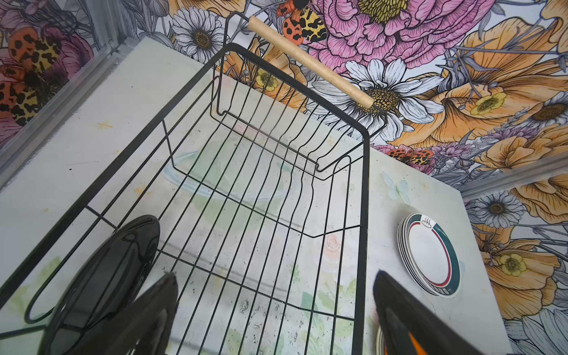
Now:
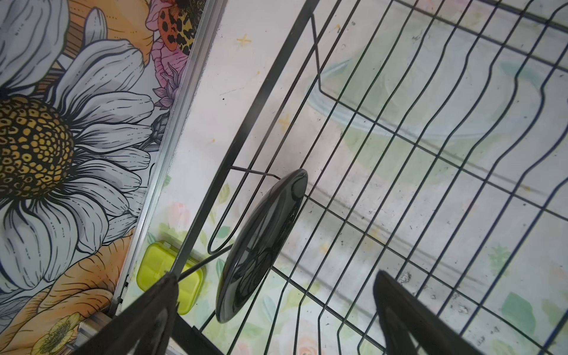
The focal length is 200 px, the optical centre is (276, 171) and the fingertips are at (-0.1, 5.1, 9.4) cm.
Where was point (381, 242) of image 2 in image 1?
[222, 276]
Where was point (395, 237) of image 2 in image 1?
[231, 271]
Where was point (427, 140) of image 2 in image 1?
[245, 201]
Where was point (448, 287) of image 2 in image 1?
[268, 297]
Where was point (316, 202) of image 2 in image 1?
[168, 254]
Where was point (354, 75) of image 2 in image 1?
[198, 160]
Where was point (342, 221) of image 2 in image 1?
[191, 266]
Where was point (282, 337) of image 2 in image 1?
out of view
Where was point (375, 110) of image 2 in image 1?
[214, 182]
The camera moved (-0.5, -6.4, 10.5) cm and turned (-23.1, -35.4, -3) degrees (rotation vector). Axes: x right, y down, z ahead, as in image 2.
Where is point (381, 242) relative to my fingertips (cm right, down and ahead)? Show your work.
Same point in image 1: (222, 276)
Lens distortion: small, but non-square pixels can throw off triangulation
Depth by eye ≈ 25.6 cm
Right of the camera ≈ 13.4 cm
Down from the camera ≈ 8.6 cm
Offset = (right, down, depth) − fingertips = (13.4, 8.6, 25.6) − (-0.1, 5.1, 9.4) = (13.5, 3.5, 16.2) cm
Between the fingers? no
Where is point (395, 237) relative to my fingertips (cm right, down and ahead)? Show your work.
Same point in image 1: (231, 271)
Lens distortion: small, but non-square pixels can throw off triangulation
Depth by eye ≈ 25.3 cm
Right of the camera ≈ 15.1 cm
Down from the camera ≈ 7.8 cm
Offset = (right, down, depth) − fingertips = (15.1, 7.8, 25.3) − (-0.1, 5.1, 9.4) = (15.2, 2.7, 15.9) cm
Between the fingers? no
